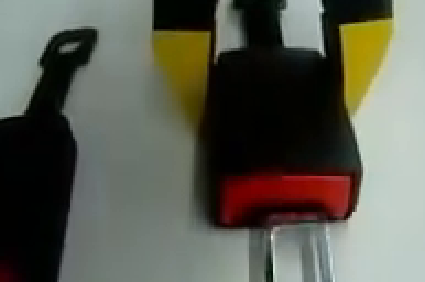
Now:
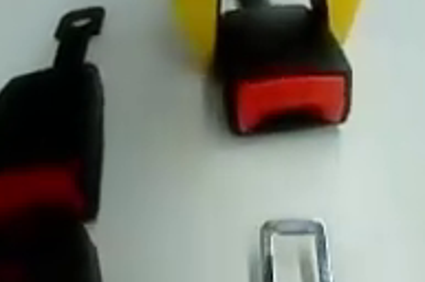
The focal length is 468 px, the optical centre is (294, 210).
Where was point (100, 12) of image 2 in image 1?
[92, 34]
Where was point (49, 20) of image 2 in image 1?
[40, 39]
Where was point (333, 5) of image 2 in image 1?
[350, 64]
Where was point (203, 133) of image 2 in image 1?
[186, 205]
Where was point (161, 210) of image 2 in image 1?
out of view
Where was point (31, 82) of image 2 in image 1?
out of view
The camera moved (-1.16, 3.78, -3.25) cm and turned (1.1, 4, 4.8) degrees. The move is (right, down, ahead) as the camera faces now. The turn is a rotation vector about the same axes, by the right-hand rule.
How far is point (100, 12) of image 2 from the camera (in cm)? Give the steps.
Same point in image 1: (92, 34)
Lens distortion: too large to triangulate
Depth: about 23.1 cm
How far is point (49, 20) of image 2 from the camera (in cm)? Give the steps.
Same point in image 1: (40, 39)
Lens distortion: too large to triangulate
Depth: about 23.6 cm
